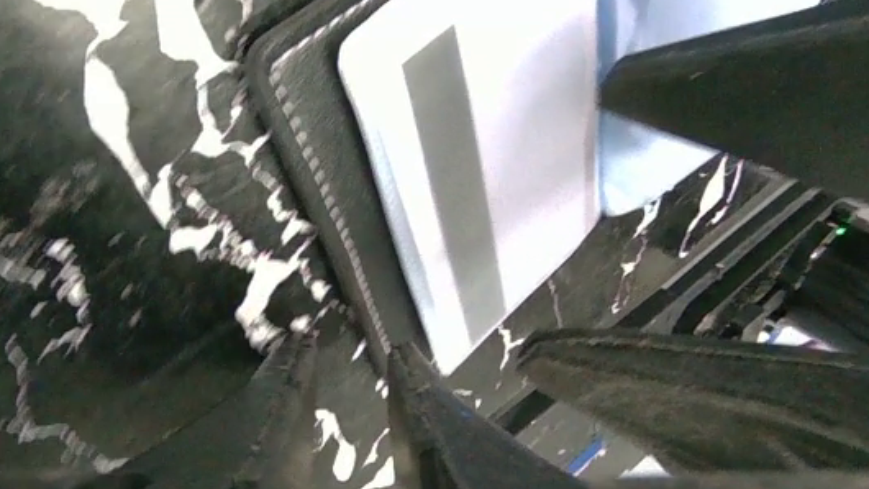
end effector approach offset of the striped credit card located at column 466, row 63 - 2.8cm.
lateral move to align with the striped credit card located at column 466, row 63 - 2.2cm right.
